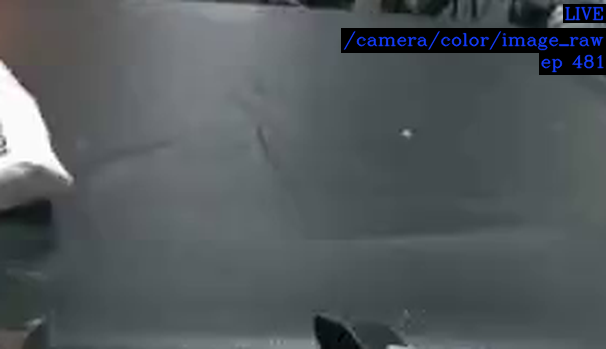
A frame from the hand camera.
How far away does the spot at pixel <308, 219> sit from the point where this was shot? 39.5 cm
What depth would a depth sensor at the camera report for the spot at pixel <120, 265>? 32.4 cm
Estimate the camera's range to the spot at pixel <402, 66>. 67.4 cm
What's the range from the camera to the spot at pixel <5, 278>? 29.8 cm
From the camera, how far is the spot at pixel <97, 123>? 46.3 cm
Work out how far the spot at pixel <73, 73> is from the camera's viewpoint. 53.8 cm
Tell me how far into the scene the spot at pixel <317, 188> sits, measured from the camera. 42.9 cm
